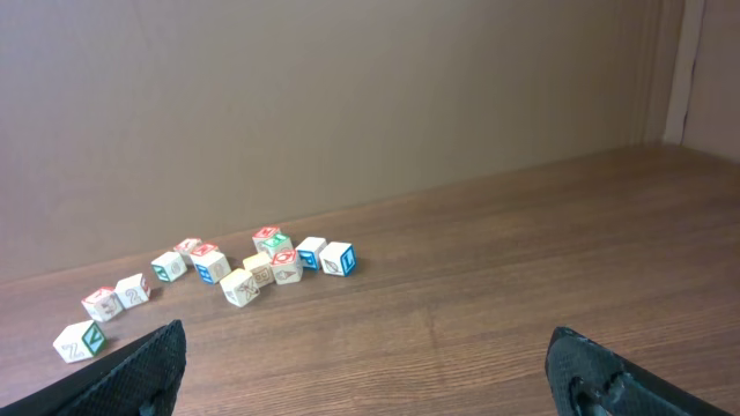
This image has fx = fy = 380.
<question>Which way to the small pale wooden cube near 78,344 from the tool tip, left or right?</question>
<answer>Left.</answer>
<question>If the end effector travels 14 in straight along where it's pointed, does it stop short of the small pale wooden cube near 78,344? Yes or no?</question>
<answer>No.</answer>
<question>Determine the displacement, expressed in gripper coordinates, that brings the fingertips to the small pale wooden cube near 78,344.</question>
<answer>Left by 12.2 in, down by 9.0 in, forward by 8.9 in.</answer>
